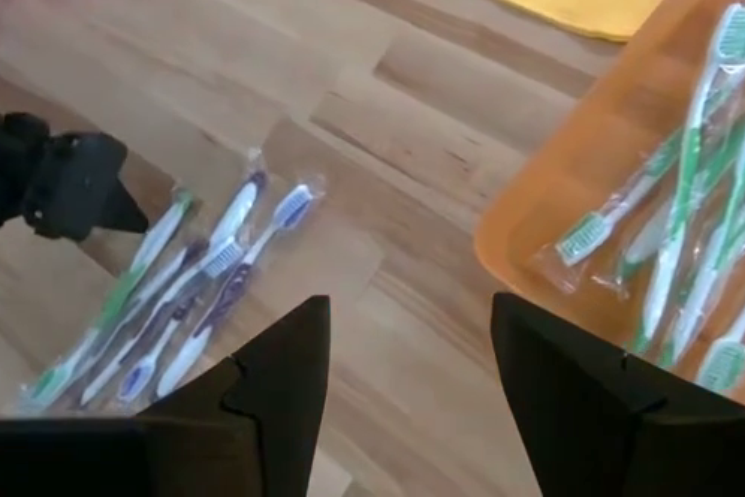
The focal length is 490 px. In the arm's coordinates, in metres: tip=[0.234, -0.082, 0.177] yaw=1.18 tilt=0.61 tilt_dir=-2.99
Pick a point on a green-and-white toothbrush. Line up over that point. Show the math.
Green-and-white toothbrush: at (591, 232)
Going straight down, the gripper lands at: (498, 306)
Error right in the picture ≈ 0.051 m
Error up in the picture ≈ 0.039 m
Picture right, in the arm's axes = (cos(yaw), sin(yaw)) = (cos(1.18), sin(1.18)) = (0.381, 0.925)
Picture up, in the arm's axes = (-sin(yaw), cos(yaw)) = (-0.925, 0.381)
Move = error right × picture right + error up × picture up = 0.051 × (0.381, 0.925) + 0.039 × (-0.925, 0.381) = (-0.017, 0.062) m
Target = tip + move = (0.234, -0.082) + (-0.017, 0.062) = (0.217, -0.020) m
Distance to move = √((-0.017)² + 0.062²) = 0.064 m
Lined up before the move (within 0.02 m)? 0.064 ≥ 0.02, so no
